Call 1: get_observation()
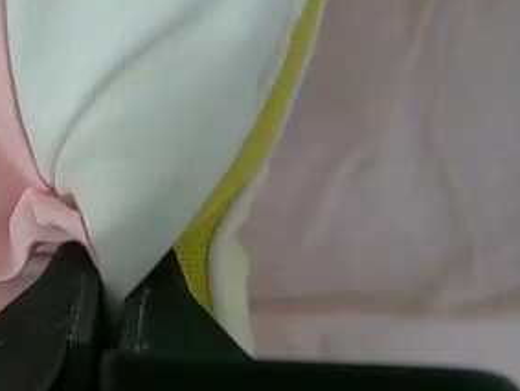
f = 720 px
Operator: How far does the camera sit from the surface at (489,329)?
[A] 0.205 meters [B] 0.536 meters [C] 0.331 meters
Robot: A
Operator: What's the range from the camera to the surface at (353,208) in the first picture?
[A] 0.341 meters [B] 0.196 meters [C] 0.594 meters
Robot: B
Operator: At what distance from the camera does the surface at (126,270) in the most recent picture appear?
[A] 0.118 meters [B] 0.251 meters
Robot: A
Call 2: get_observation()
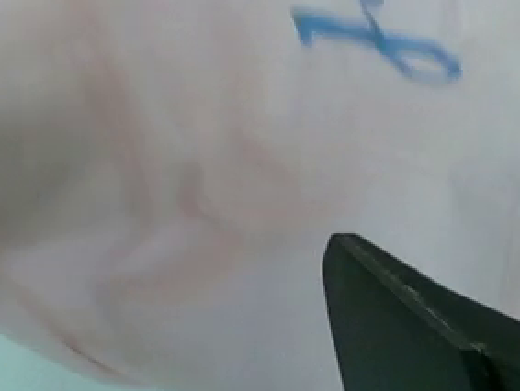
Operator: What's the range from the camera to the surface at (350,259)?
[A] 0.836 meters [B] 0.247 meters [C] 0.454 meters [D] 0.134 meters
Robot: D
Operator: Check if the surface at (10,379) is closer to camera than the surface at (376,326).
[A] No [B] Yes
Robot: A
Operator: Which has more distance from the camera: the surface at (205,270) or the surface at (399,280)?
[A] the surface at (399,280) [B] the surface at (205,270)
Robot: B
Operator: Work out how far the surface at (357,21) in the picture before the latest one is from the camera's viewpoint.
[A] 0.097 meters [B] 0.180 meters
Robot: B
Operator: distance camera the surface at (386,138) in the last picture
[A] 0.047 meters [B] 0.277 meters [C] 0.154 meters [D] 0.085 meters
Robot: B
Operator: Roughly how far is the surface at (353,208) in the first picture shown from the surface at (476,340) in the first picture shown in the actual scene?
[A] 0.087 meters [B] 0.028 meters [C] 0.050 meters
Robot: C
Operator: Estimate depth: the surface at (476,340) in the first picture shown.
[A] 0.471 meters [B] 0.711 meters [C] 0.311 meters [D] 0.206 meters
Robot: D
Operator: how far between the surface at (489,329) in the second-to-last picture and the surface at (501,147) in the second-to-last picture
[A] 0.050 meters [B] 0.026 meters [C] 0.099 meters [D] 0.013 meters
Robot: A
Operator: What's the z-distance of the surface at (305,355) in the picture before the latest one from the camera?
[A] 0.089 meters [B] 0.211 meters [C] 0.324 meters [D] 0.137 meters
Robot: B
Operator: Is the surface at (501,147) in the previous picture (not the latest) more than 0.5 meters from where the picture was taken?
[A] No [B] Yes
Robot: A
